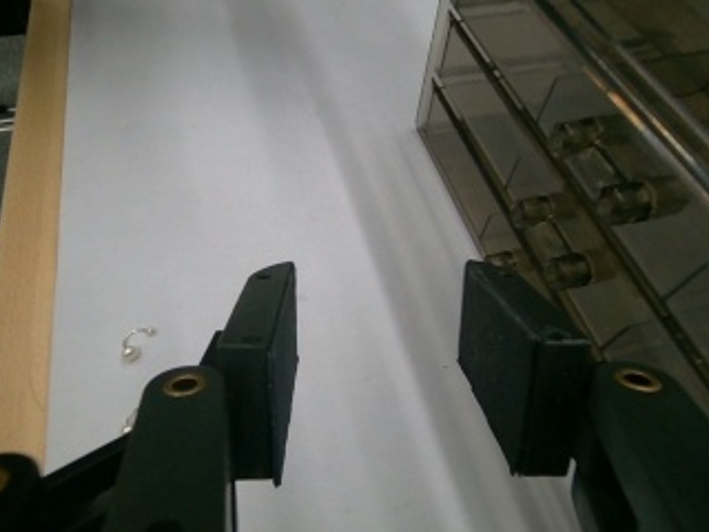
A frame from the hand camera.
Q1. What's the range from the camera to the small drawer knobs at x=628, y=202?
A1. 13 centimeters

Q2. Please tell me the depth of pixel x=541, y=103 as seen from the camera.
A2. 16 centimeters

Q3. Compute the depth of pixel x=612, y=182 in camera coordinates.
A3. 14 centimeters

Q4. Depth reading at pixel x=329, y=448?
A4. 18 centimeters

Q5. What's the depth of pixel x=519, y=134 in this frame?
A5. 18 centimeters

Q6. depth from camera for pixel x=58, y=80
A6. 29 centimeters

Q7. I want to know how far pixel x=313, y=29 is from the camera.
A7. 31 centimeters

Q8. What's the z-distance of pixel x=535, y=271 from the camera?
A8. 18 centimeters

